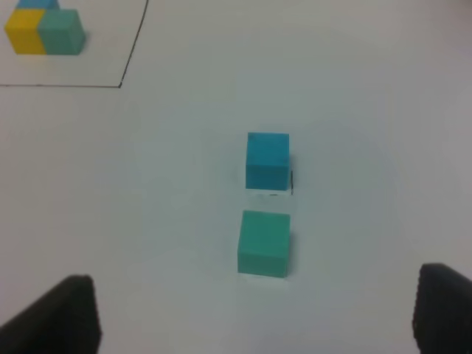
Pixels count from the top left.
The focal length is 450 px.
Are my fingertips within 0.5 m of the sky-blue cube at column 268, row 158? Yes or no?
yes

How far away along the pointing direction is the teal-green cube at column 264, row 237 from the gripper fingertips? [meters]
About 0.22 m, forward only.

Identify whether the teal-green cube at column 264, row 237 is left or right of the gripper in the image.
I'm going with right.

